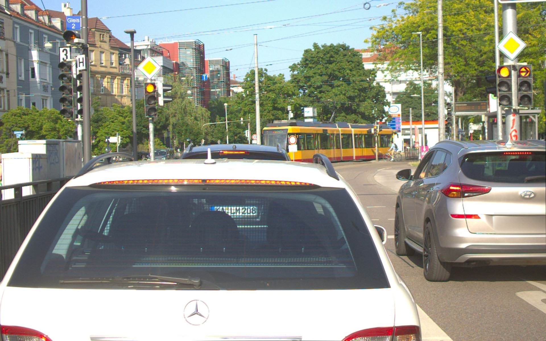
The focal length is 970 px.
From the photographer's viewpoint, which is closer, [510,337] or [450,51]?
[510,337]

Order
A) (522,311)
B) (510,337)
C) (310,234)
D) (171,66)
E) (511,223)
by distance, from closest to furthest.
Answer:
(310,234)
(510,337)
(522,311)
(511,223)
(171,66)

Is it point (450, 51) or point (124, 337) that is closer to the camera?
point (124, 337)

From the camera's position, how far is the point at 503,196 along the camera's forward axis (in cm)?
1040

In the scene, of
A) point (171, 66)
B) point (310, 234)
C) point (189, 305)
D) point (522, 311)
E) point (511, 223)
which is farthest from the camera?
point (171, 66)

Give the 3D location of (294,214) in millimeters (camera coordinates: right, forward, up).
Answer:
(86, 3640, -175)

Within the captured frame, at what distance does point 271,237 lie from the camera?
11.9 feet

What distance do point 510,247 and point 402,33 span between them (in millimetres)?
62054

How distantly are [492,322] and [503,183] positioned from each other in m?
2.12

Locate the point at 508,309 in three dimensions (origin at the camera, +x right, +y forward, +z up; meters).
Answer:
(2.31, 9.46, -1.37)

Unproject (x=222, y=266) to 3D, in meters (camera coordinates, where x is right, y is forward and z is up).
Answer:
(-0.17, 3.33, -0.34)

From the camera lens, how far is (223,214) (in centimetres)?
372

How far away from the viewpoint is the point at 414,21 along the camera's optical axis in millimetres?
68050

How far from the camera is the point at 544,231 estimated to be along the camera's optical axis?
34.6ft

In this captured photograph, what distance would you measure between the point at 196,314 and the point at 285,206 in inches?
23.6

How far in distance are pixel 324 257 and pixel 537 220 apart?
7.16 metres

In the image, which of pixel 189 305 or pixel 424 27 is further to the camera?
pixel 424 27

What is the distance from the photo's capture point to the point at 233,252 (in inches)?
138

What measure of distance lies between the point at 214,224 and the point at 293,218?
12.9 inches

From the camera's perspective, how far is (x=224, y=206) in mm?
3618

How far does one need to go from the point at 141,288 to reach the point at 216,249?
1.44ft

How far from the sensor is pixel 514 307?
9628mm

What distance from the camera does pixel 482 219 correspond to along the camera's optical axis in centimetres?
1046
